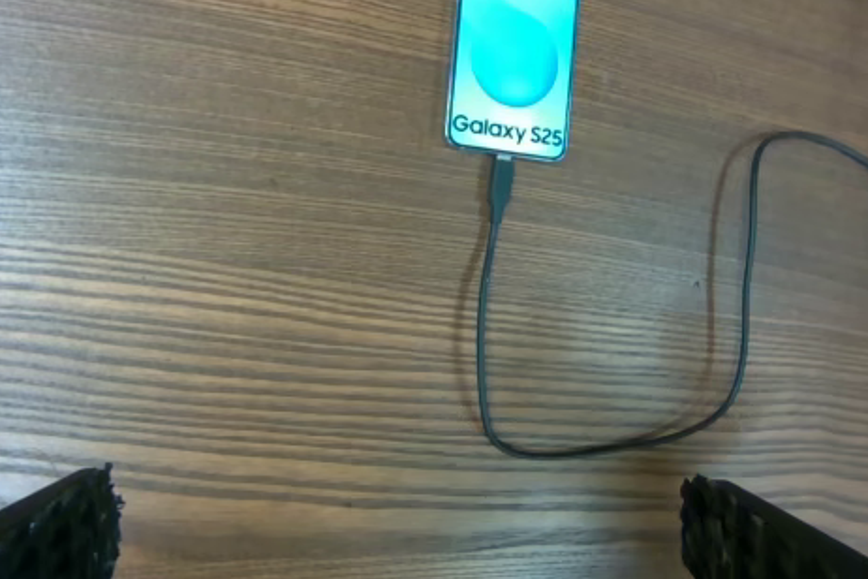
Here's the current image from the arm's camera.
Distance from the fingertips to the charger at pixel <481, 328>: 0.247 m.
